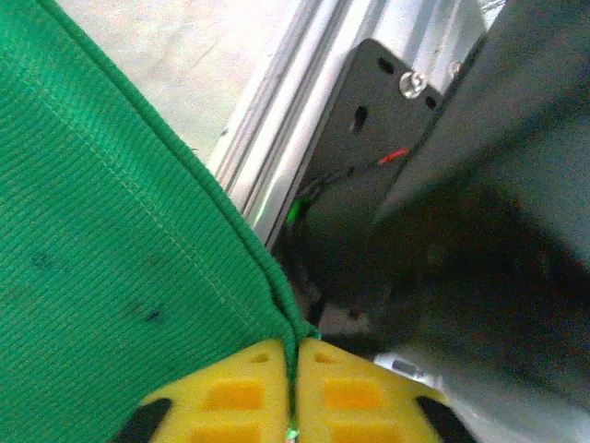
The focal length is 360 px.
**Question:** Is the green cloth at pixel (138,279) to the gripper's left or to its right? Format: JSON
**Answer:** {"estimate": "left"}

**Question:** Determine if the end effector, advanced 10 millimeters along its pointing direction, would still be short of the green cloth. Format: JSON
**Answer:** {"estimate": true}

